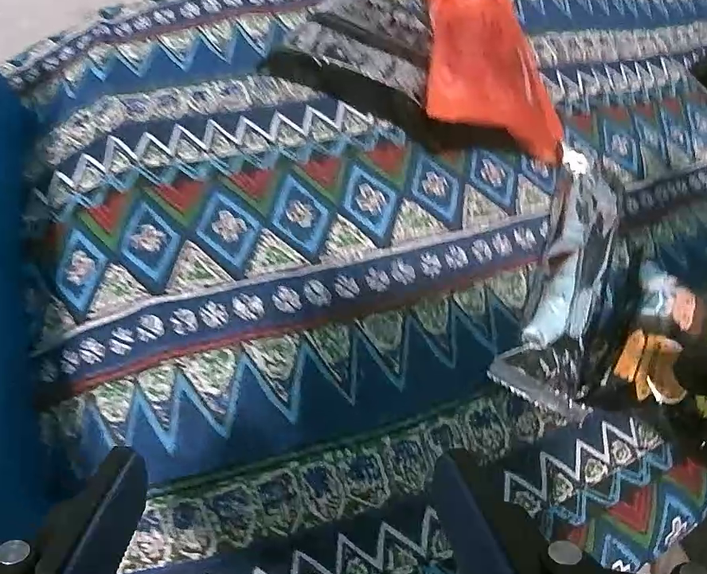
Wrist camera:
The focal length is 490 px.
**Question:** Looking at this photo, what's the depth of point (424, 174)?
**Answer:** around 249 millimeters

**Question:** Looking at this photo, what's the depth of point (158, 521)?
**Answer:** around 154 millimeters

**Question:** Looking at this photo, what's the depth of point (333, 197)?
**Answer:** around 234 millimeters

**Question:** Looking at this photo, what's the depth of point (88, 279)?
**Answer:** around 193 millimeters

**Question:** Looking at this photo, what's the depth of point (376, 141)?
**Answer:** around 254 millimeters

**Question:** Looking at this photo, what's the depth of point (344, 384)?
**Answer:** around 194 millimeters

